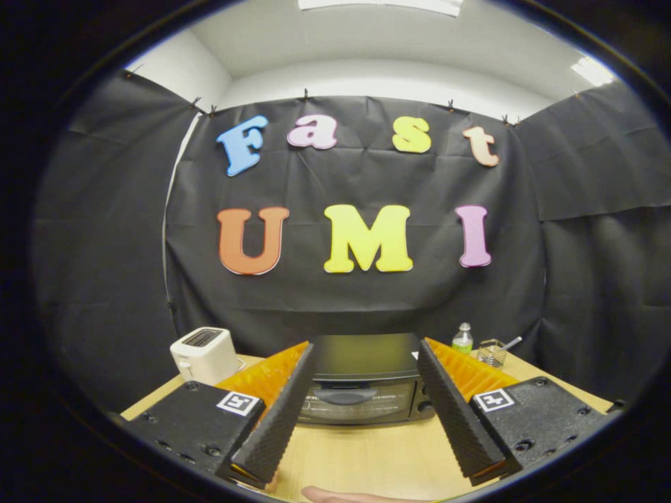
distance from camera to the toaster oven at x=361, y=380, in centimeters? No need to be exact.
33 cm.
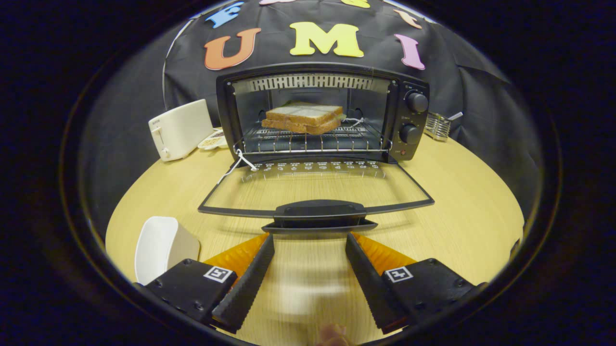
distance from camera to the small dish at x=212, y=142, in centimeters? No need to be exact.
35 cm.
